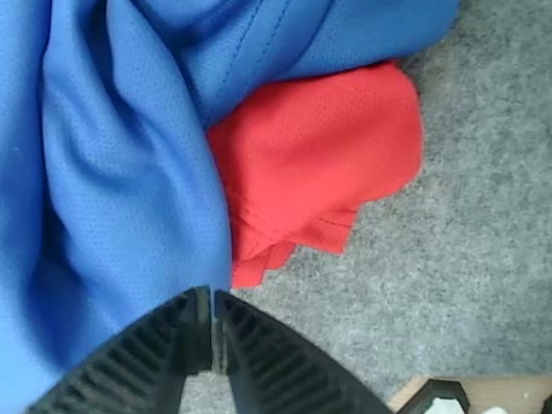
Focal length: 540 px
depth at the red shirt at pixel 320,161: 163 mm
depth at the blue shirt at pixel 74,136: 137 mm
depth at the surface at 366,322: 225 mm
depth at the surface at 173,221: 148 mm
depth at the surface at 276,104: 160 mm
depth at the surface at 30,286: 138 mm
the surface at 174,264 distance to camera: 149 mm
